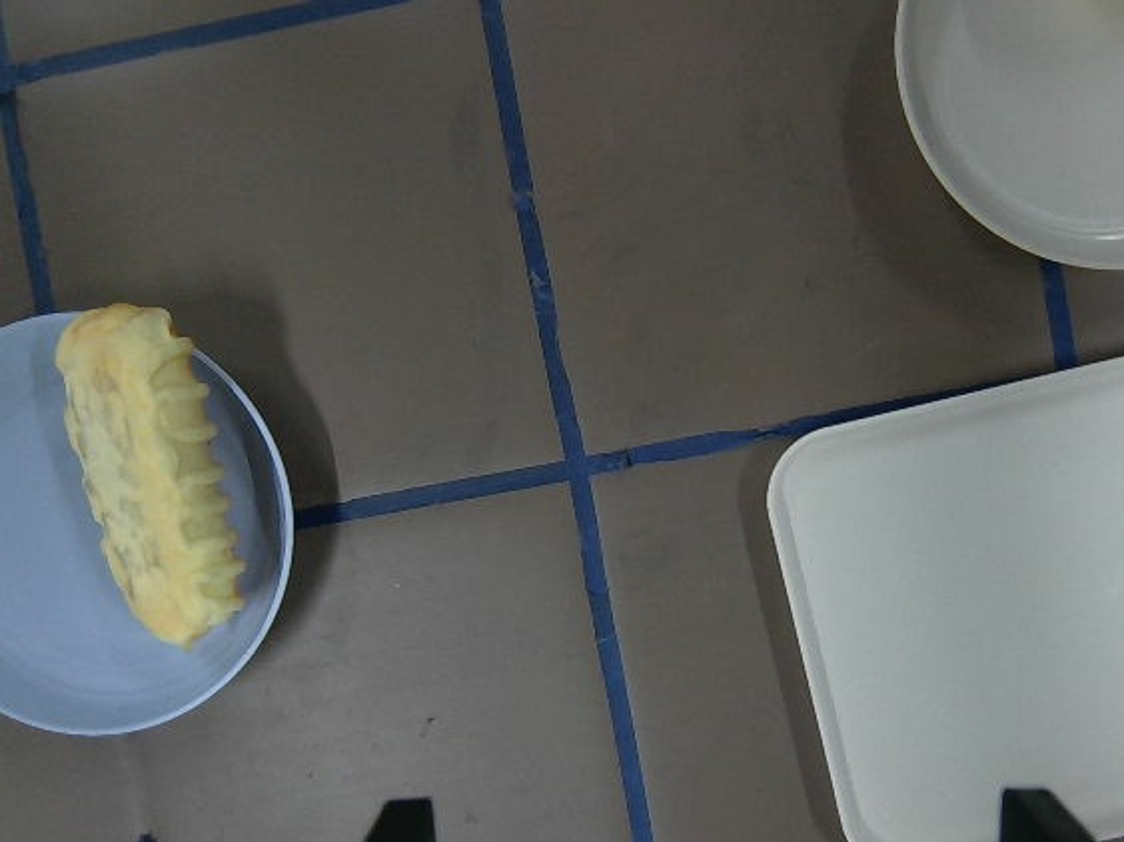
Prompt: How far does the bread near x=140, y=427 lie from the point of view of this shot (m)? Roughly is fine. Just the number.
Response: 0.39

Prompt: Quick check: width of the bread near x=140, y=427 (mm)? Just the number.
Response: 60

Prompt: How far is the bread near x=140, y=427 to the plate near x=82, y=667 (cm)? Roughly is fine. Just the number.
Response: 15

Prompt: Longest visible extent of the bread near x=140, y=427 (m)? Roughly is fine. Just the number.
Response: 0.15

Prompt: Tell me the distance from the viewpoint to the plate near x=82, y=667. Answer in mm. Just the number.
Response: 461

